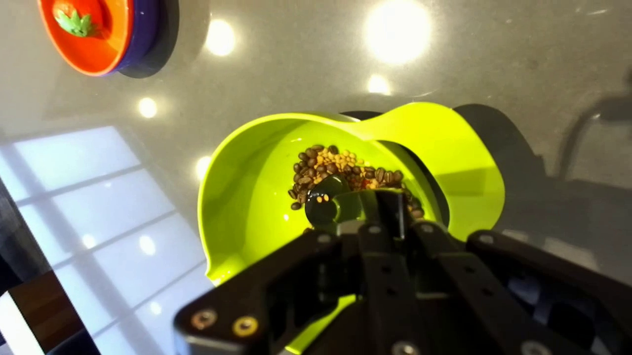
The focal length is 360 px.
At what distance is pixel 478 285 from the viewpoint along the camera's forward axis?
9.1 centimetres

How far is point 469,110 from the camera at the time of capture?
261 millimetres

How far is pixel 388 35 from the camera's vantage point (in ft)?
0.890

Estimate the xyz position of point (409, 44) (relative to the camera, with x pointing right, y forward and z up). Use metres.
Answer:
(0.068, 0.266, 0.099)

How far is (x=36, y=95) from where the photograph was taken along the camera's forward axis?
505 millimetres

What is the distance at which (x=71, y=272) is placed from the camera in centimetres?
60.8

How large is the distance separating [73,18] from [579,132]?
1.464ft

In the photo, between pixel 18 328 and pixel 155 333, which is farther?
pixel 18 328

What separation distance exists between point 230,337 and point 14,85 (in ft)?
2.073

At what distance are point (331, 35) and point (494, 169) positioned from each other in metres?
0.170

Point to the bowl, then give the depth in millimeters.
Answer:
(246, 192), 331 millimeters

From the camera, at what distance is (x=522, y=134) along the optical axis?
250 mm

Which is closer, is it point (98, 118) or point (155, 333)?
point (98, 118)

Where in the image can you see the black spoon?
(321, 209)

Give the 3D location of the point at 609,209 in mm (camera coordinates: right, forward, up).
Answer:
(192, 239, -21)

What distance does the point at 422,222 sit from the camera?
13.3 cm

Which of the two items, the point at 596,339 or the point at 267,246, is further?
the point at 267,246

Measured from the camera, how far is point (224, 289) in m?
0.094

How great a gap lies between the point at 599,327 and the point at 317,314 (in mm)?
77
